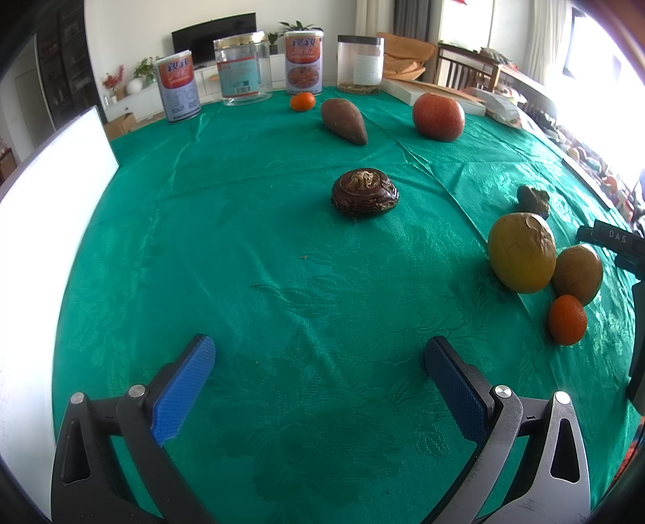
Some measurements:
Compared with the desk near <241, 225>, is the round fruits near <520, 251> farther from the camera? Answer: nope
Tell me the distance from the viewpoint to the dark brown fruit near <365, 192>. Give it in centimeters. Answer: ~15.1 centimeters
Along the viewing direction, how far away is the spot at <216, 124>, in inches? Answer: ~11.0 inches
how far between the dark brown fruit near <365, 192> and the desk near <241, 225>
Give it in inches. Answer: ~3.3 inches
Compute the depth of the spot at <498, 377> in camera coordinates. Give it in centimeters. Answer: ~9.8 centimeters
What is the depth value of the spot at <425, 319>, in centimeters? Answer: ~12.1 centimeters
